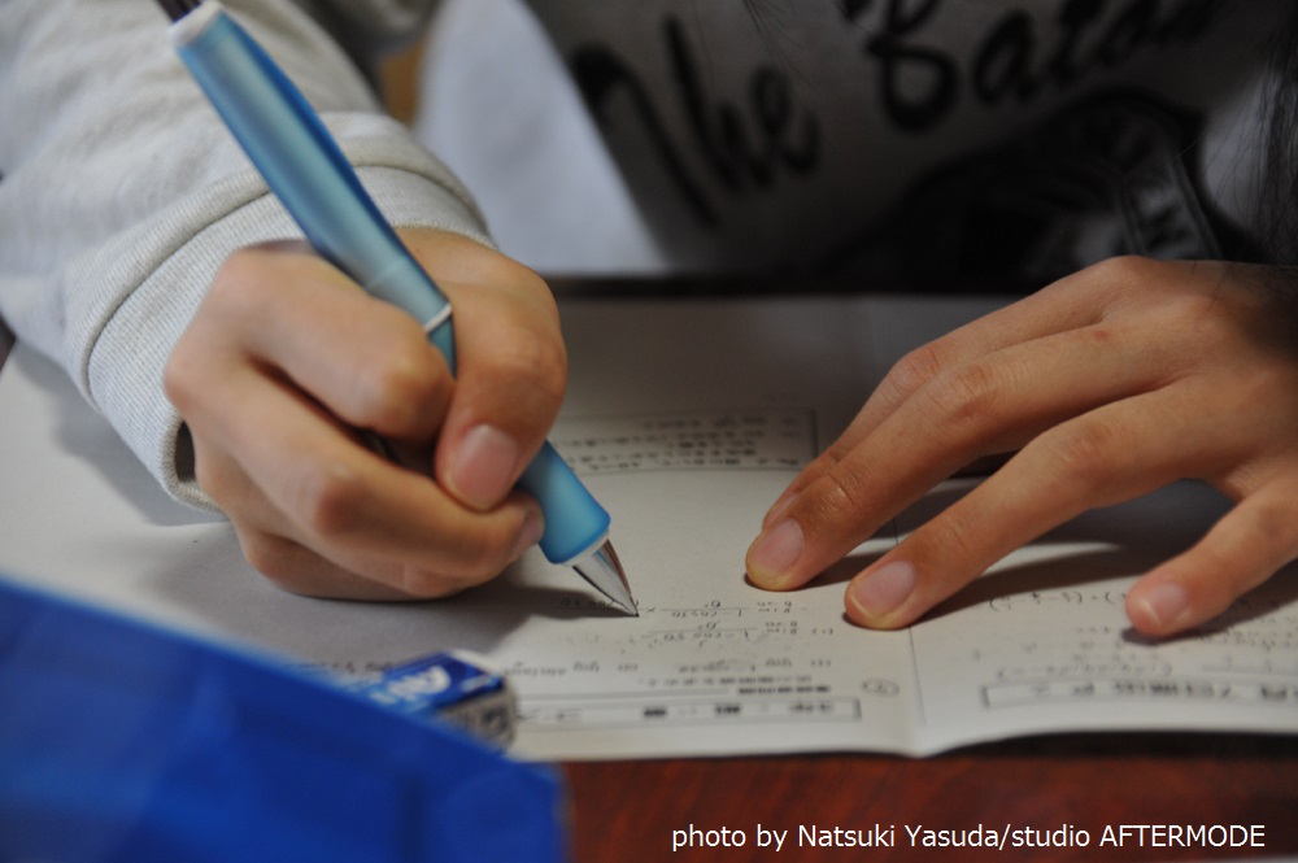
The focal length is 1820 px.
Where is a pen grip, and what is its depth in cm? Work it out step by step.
Location: (556, 495)
Endpoints: (444, 323), (592, 549)
Size in pixels = √((592 − 444)² + (549 − 323)²) = 270 px
Real size ≈ 4.2 cm
Distance = focal length × real size / size in pixels = 1820 × 4.2 / 270 = 28.3 cm
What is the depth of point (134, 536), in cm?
32.1
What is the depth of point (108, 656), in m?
0.21
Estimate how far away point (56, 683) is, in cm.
21.1
